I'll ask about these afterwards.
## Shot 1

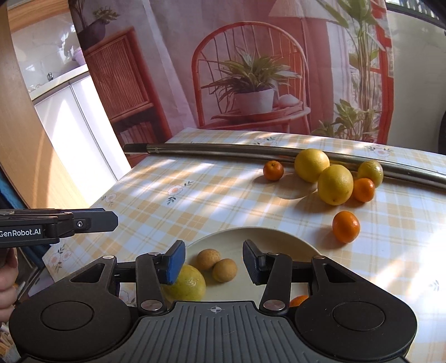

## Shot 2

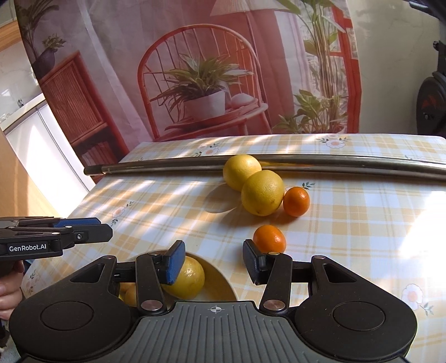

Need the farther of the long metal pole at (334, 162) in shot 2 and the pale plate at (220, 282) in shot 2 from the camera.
the long metal pole
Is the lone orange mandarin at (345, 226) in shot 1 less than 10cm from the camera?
no
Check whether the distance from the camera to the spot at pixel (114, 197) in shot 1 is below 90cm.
yes
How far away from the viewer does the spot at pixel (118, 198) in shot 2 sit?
42.0cm
